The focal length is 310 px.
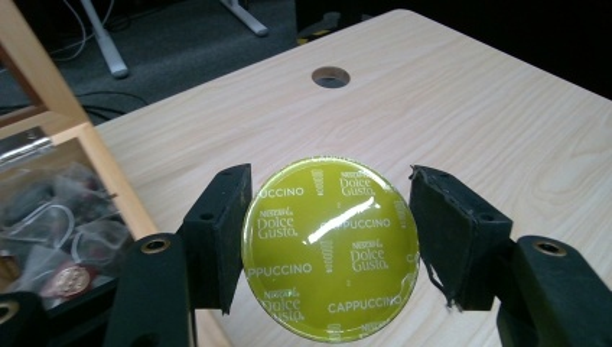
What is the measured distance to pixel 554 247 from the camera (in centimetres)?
6.6

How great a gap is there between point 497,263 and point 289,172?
0.054 m

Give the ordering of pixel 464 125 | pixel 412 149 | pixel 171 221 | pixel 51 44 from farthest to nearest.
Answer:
pixel 51 44
pixel 464 125
pixel 412 149
pixel 171 221

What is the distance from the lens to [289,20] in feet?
6.397

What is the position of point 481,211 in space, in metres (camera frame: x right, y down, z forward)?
(0.041, 0.009, 0.073)

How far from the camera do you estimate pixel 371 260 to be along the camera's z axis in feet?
0.252

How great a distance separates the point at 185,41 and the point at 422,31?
1.623 m

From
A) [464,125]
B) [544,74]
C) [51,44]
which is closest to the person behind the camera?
[464,125]

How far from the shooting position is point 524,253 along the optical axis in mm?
64

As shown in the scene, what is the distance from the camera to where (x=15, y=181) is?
0.208m

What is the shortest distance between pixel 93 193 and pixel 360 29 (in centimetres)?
44.2

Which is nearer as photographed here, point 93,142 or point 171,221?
point 93,142

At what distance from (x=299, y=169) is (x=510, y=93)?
1.392ft

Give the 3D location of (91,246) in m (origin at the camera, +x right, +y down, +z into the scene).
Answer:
(-0.129, 0.044, 0.187)

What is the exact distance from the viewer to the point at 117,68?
1.516 m

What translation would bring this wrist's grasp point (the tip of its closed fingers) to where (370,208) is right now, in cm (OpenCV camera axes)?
(0.7, 0.2, -3.3)

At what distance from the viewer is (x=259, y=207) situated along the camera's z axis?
0.081 meters

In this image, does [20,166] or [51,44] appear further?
[51,44]

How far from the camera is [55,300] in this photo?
0.164m

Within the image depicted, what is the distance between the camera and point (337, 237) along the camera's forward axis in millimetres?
78

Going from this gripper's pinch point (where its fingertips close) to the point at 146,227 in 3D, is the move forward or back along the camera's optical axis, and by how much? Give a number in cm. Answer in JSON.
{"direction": "forward", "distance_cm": 6.4}

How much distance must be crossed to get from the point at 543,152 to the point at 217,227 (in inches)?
15.06

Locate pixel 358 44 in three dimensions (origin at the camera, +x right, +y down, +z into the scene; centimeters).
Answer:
(7.9, -19.4, 46.9)

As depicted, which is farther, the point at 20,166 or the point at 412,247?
the point at 20,166

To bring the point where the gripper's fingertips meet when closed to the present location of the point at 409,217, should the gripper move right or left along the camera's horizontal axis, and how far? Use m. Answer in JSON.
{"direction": "right", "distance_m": 0.017}

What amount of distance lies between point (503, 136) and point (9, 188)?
44.3 cm

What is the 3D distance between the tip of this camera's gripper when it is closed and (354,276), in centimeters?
4.2
